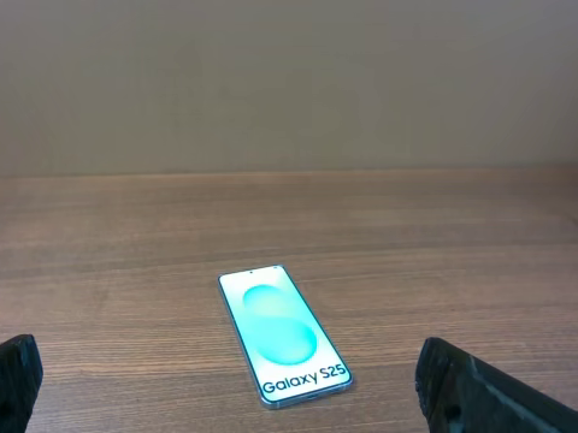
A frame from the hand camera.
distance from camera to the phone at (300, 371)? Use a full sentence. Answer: The phone at (300, 371) has a depth from the camera of 285 mm.
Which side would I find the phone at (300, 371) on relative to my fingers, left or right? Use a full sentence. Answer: Compared with the jaws, the phone at (300, 371) is off to the right.
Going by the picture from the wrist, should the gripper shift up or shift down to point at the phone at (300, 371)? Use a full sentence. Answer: To be aimed dead at the phone at (300, 371), I should move in my camera view down.
